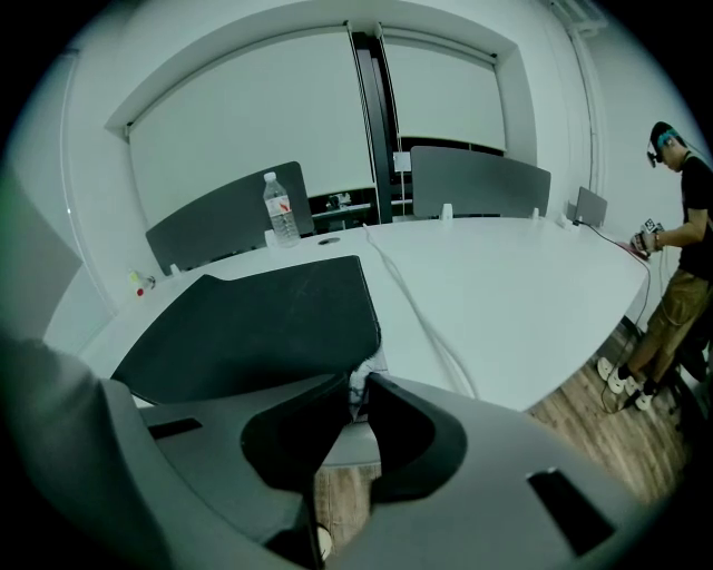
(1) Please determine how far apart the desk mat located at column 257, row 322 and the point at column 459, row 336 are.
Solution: Around 232 millimeters.
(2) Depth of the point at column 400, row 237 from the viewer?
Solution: Around 417 millimeters.
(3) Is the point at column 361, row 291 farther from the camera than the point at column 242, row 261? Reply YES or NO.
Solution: NO.
